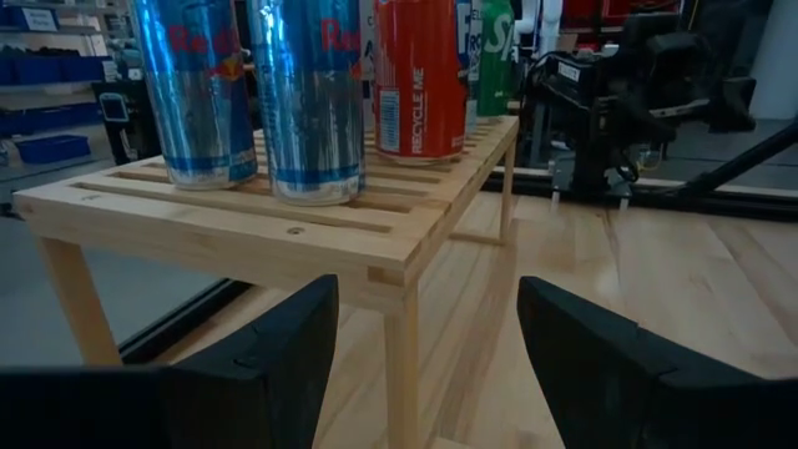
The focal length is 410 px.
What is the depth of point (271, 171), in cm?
21.3
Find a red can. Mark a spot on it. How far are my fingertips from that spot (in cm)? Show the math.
Where the fingertips would meet: at (439, 299), depth ≈ 11.0 cm
Red can: at (422, 25), depth ≈ 23.9 cm
Ahead = object depth − fingertip depth = 23.9 − 11.0 = 12.9 cm
Right of the fingertips ≈ 0.2 cm
Down from the fingertips ≈ -14.0 cm
Straight-line distance = √(ahead² + right² + down²) = √(12.9² + 0.2² + (-14.0)²) = 19.0 cm
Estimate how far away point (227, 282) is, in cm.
43.2
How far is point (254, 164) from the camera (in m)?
0.26
